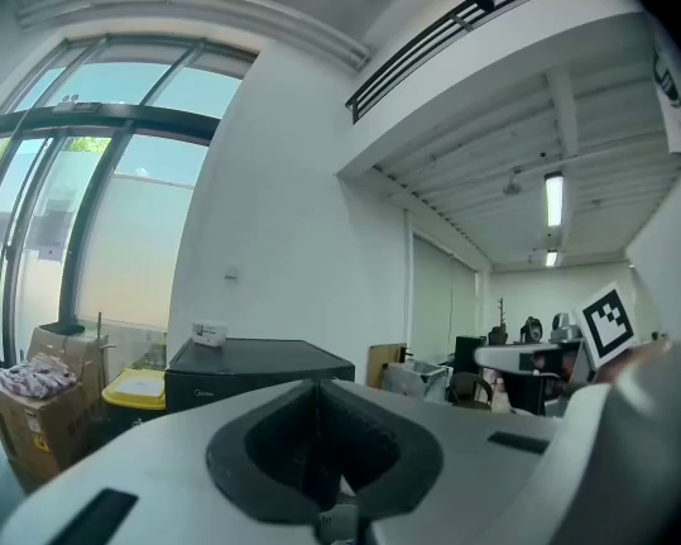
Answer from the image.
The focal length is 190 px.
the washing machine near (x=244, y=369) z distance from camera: 1.5 feet
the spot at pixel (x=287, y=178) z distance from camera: 5.1 feet
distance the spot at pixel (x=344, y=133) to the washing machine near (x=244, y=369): 8.5 feet
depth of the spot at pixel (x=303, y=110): 5.8 feet
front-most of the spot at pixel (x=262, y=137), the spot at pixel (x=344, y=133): The spot at pixel (x=262, y=137)
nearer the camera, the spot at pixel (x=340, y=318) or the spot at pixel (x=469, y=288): The spot at pixel (x=340, y=318)
